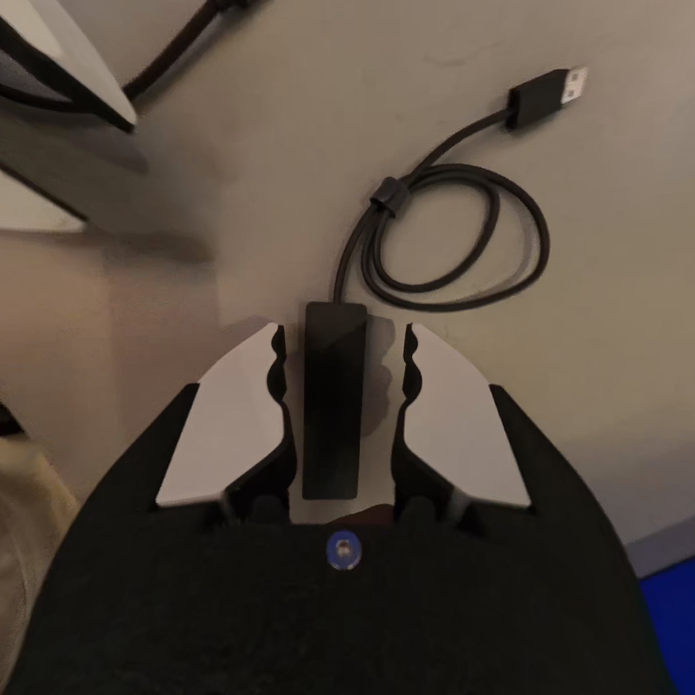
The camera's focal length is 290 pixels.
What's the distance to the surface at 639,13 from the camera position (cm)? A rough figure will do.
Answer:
14 cm
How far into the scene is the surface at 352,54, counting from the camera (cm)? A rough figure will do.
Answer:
14 cm
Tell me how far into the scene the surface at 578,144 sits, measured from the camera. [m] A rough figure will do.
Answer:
0.15 m
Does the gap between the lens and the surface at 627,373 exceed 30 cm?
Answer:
no
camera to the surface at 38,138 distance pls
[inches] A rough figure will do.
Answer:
5 in
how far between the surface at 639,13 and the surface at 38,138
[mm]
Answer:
293 mm
